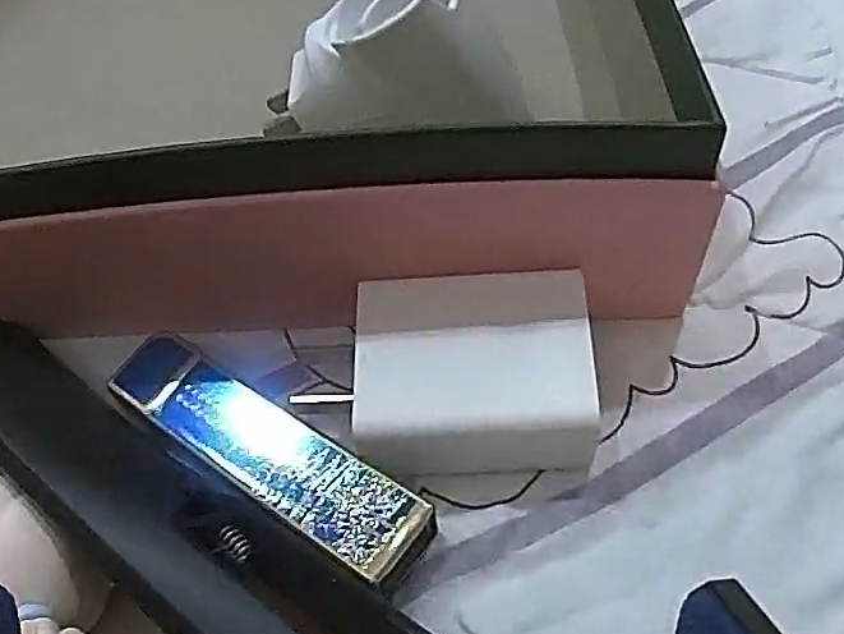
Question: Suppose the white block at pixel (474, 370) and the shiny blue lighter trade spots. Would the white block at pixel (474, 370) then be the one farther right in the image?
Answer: No

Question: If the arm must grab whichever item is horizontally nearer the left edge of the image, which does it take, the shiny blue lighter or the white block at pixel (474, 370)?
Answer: The shiny blue lighter

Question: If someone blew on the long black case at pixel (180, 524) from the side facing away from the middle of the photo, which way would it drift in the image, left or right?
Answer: Right

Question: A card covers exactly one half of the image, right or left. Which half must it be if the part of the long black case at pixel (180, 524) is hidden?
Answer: Left

